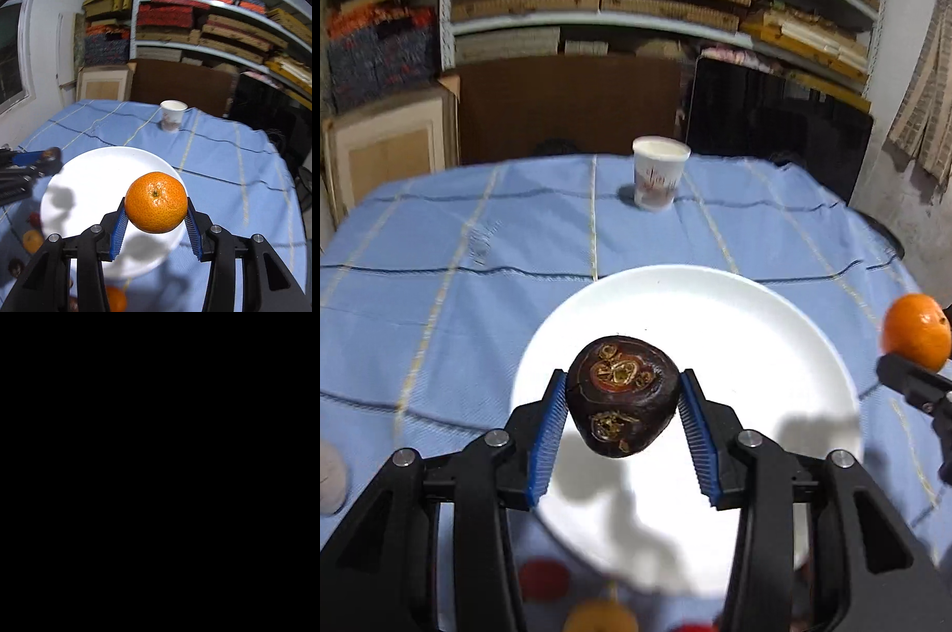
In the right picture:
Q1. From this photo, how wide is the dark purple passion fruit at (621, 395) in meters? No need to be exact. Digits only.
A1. 0.04

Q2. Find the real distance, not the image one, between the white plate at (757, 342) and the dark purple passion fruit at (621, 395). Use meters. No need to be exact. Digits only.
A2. 0.20

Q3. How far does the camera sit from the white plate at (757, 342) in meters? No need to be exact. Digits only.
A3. 0.26

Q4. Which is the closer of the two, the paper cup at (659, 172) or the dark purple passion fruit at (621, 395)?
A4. dark purple passion fruit

